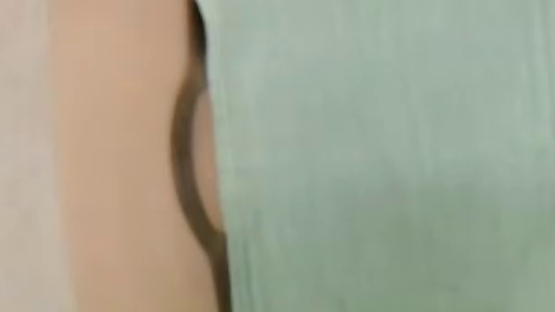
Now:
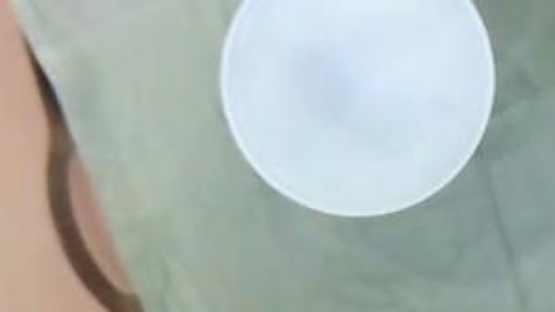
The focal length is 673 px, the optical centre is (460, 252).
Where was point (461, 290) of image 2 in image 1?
[517, 290]
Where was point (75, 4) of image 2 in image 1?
out of view
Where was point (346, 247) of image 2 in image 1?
[430, 231]
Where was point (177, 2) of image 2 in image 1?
out of view
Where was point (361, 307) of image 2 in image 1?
[429, 287]
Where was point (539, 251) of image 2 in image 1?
out of view
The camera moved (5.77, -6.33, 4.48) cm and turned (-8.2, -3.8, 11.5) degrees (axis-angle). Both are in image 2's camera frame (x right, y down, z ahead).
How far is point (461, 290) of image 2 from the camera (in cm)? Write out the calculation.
Match in image 1: (517, 290)
Lens distortion: small
Corrected for the turn = (517, 290) rotated by (8.2, 3.8, -11.5) degrees = (559, 177)
Shift in y = 177 - 290 = -113 px
Pixels from centre = 177 - 252 = -75 px
Depth = (focal length × move down - pixels from centre × move ahead) / shift = (673 × (-6.33) - (-75) × 4.48) / (-113) = (-4260.09 - (-336)) / (-113) = -3924.09 / (-113) = 34.7 cm
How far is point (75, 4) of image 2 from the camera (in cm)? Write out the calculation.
Match in image 1: out of view, so can't triangulate
Depth ≈ 28.3 cm
